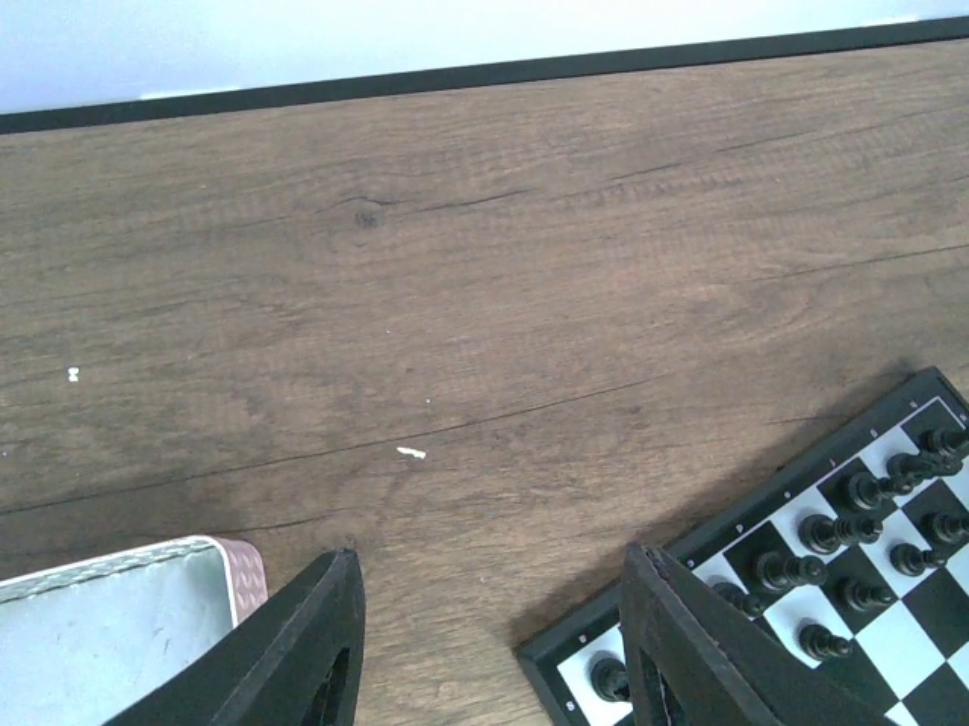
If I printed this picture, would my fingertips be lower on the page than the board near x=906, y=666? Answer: No.
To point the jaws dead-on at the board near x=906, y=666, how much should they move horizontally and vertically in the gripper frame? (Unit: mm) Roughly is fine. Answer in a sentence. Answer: Move 193 mm right and 170 mm down.
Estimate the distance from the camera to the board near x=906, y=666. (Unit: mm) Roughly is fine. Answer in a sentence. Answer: It's roughly 274 mm from the lens.
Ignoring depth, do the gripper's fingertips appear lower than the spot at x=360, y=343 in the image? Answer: Yes.
